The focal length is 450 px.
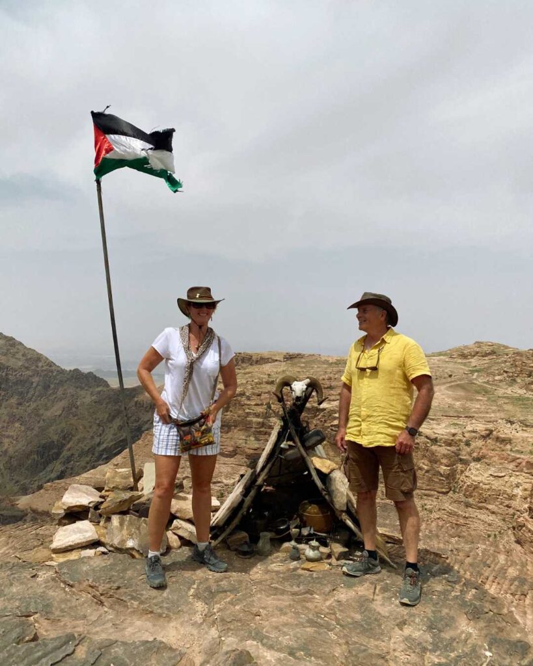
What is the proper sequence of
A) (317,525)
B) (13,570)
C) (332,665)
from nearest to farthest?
(332,665) < (13,570) < (317,525)

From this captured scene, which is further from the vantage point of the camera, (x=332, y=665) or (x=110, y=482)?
(x=110, y=482)

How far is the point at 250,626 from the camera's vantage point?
3719mm

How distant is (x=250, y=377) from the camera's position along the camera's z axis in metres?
23.9

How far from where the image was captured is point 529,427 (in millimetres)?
12828

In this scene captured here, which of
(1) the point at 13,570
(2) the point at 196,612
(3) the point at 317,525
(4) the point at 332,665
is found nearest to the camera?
(4) the point at 332,665

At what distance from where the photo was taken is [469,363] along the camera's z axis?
84.9ft

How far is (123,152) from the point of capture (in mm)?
6449

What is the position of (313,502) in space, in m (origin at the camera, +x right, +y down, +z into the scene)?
(0.60, 2.16, 5.68)

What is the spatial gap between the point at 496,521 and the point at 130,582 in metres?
8.05

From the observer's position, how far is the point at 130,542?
5.02m

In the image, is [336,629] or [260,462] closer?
[336,629]

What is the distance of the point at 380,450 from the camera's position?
4.30 meters

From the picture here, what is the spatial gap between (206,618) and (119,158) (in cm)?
586

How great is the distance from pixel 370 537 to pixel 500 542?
5.03 meters

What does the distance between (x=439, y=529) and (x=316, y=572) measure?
502 centimetres

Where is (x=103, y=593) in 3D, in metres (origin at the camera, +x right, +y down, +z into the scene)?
(-1.53, 2.45, 4.19)

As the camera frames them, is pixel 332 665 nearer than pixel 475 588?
Yes

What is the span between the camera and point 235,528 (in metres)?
5.62

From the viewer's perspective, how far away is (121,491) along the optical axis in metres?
5.98

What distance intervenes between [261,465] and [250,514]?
2.86 ft

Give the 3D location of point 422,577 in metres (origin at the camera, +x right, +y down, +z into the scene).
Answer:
(1.61, 2.52, 4.61)

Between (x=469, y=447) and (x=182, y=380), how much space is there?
10.2m
